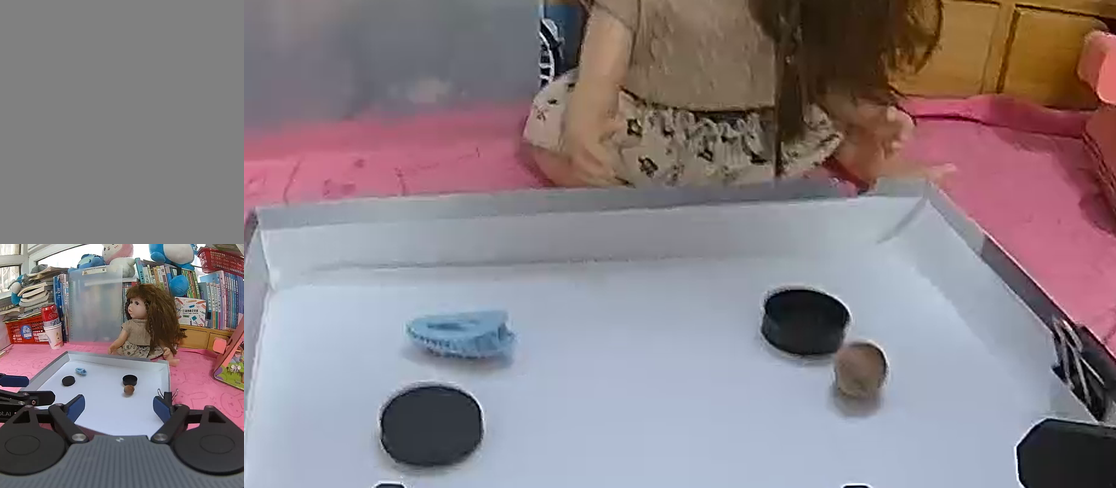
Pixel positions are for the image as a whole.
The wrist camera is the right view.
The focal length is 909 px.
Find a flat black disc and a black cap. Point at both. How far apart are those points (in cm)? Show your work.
Flat black disc: at (431, 426), depth ≈ 28.3 cm
Black cap: at (804, 320), depth ≈ 34.3 cm
Offset across the image ≈ 13.4 cm
Depth offset = 34.3 - 28.3 = 6.0 cm
Distance = √(offset across the image² + depth offset²) = √(13.4² + 6.0²) = 14.7 cm
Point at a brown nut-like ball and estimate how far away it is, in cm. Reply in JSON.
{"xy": [861, 374], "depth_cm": 31.3}
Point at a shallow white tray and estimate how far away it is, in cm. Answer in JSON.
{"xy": [247, 297], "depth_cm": 31.5}
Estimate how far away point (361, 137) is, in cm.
47.4
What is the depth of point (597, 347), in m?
0.33
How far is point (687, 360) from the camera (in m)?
0.33
